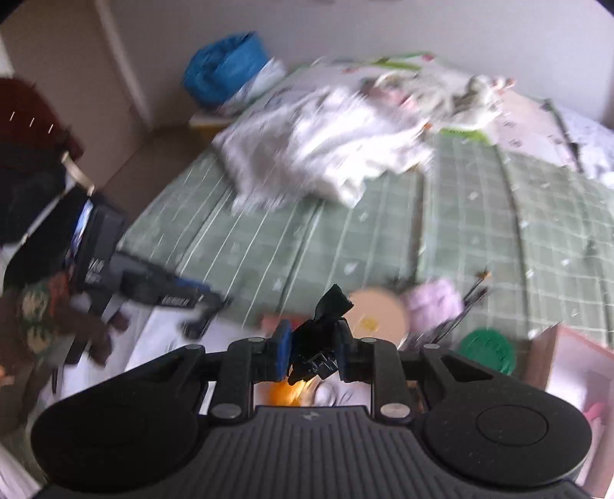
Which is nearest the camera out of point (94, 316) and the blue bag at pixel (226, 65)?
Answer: point (94, 316)
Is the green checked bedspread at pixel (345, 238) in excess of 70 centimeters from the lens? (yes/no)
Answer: no
